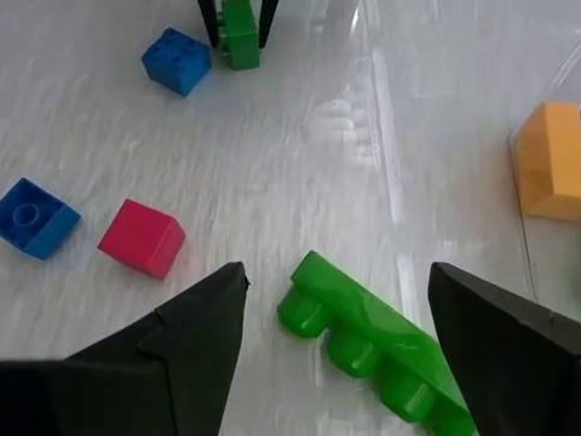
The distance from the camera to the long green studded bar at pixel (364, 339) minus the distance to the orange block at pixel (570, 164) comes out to -1.2 inches.
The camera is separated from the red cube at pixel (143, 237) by 8.0 inches.
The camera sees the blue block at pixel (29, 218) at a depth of 8.4 inches.
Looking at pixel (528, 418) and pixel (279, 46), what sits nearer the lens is pixel (528, 418).
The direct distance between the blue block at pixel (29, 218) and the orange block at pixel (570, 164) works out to 12.0 inches.
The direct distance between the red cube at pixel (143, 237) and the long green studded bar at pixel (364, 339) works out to 4.8 inches.
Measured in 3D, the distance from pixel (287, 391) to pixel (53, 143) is 8.3 inches.
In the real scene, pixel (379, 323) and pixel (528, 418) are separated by 4.9 inches, point to point.
